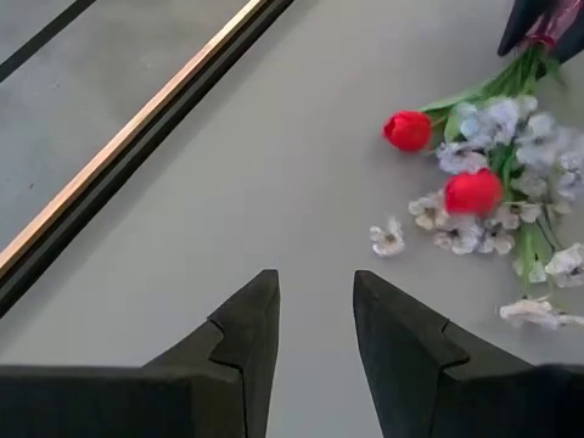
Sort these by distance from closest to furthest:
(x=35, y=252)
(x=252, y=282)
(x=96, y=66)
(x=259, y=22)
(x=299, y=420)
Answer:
1. (x=252, y=282)
2. (x=299, y=420)
3. (x=35, y=252)
4. (x=259, y=22)
5. (x=96, y=66)

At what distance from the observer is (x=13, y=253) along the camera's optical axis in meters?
0.308

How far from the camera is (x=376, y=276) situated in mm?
101

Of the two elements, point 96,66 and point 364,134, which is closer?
point 364,134

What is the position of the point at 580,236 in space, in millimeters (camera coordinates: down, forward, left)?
(14, 320, -234)

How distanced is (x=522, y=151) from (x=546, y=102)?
0.323 ft

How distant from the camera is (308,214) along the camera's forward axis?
0.332 metres

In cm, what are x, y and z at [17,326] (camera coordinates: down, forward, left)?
(8.4, 30.0, 21.4)

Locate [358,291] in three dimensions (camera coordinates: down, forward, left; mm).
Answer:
(18, 100, -17)

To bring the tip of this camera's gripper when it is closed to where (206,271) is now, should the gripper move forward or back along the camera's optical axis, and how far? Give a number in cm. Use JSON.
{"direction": "forward", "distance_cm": 20.5}

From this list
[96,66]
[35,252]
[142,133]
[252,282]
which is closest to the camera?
[252,282]

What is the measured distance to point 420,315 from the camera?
78 mm

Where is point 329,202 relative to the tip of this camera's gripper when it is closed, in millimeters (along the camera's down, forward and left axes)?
(-34, 226, -23)

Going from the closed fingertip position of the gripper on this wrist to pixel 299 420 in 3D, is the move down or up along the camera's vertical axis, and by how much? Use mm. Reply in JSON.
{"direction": "down", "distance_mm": 121}

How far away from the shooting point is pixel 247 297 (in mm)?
85

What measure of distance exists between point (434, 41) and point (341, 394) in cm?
34.5

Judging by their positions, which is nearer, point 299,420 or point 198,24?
point 299,420

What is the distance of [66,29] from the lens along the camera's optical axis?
1.673 meters

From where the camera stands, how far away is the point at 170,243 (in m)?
0.324

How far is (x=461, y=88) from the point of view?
378 millimetres

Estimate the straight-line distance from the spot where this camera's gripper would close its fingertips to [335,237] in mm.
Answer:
216

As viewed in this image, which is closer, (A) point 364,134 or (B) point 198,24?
(A) point 364,134

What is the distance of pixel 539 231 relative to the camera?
0.315 meters

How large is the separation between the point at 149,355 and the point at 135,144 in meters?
0.182

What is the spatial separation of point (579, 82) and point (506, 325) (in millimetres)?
251

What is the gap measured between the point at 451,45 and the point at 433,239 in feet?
0.691

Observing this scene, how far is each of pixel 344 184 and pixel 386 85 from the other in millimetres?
115
